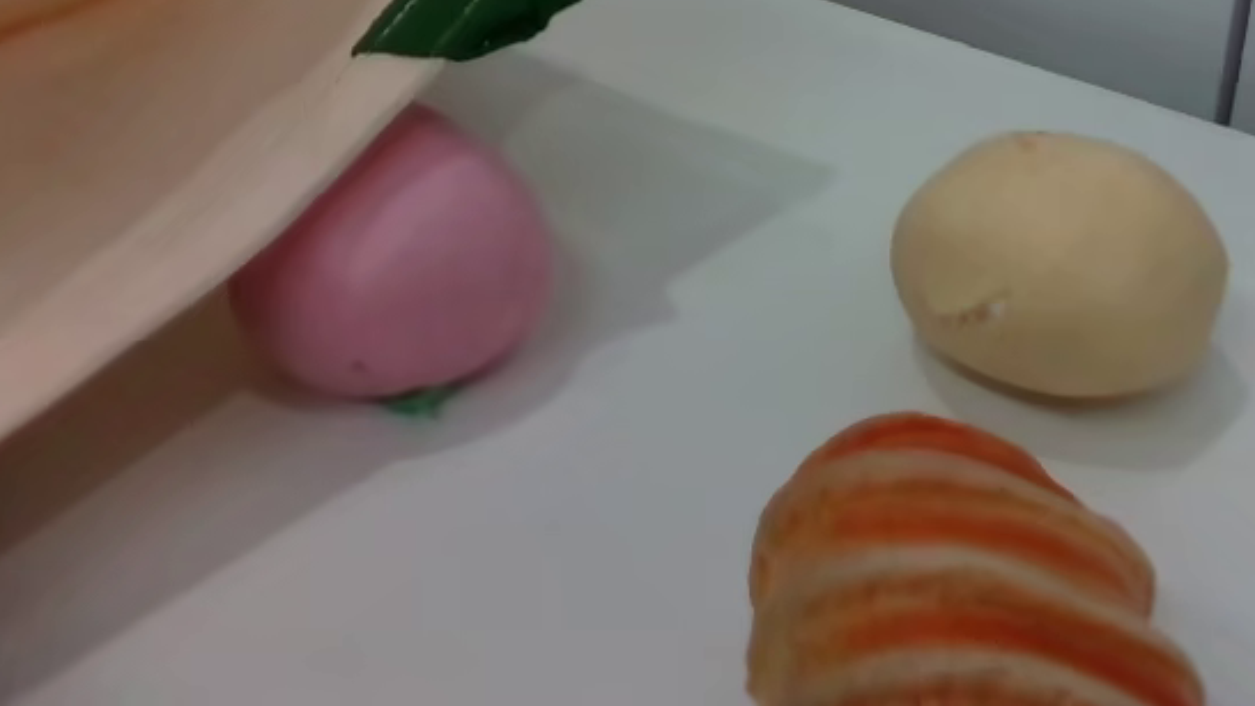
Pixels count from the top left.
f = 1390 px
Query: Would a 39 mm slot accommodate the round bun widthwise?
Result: No.
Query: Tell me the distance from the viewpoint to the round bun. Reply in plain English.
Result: The z-distance from the camera to the round bun is 262 mm.
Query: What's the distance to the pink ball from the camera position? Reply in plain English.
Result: From the viewpoint of this photo, the pink ball is 267 mm away.
